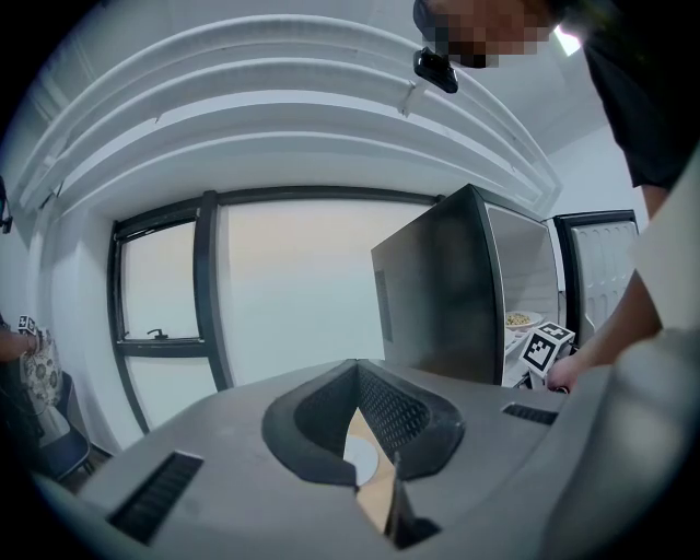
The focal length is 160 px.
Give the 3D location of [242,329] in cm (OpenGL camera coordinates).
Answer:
(-61.2, -28.4, -79.7)

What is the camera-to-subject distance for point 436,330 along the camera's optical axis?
0.840 feet

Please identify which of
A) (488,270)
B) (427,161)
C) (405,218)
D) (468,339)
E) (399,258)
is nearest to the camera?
(488,270)

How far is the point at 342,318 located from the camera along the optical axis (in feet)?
3.09

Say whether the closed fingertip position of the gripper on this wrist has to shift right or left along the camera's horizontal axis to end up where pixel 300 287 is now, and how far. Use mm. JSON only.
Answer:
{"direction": "left", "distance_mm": 302}

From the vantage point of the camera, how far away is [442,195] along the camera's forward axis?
1201 millimetres

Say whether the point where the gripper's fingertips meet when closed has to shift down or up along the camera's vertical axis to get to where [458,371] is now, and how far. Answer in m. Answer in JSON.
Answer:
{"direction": "down", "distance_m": 0.089}

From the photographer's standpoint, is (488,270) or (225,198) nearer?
(488,270)

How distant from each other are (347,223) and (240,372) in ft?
3.63

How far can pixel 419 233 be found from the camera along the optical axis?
27.7 centimetres

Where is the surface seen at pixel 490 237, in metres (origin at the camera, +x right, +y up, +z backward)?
(0.169, 0.050, -0.165)

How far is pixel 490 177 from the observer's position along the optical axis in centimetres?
111.3

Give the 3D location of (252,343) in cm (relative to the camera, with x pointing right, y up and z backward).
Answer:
(-55.8, -36.4, -80.1)

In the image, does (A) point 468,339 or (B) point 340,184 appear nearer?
(A) point 468,339

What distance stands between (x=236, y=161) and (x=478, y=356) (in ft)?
3.57

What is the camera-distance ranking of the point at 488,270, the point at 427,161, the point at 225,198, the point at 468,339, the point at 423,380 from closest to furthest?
the point at 423,380 < the point at 488,270 < the point at 468,339 < the point at 225,198 < the point at 427,161

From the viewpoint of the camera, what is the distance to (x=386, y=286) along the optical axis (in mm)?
421

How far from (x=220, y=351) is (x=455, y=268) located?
105.4 cm

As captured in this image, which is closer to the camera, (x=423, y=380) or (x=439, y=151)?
(x=423, y=380)

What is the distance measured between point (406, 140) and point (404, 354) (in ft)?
3.86

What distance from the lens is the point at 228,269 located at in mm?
812

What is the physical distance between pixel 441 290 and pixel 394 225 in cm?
96.4

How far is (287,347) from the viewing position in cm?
84.6

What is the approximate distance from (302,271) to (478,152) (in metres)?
1.59

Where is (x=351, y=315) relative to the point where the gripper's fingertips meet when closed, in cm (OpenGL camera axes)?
(-1.3, -16.4, -84.7)

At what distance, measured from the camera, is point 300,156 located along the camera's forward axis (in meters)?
0.69

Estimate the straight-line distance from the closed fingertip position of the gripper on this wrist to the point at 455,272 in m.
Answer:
0.18
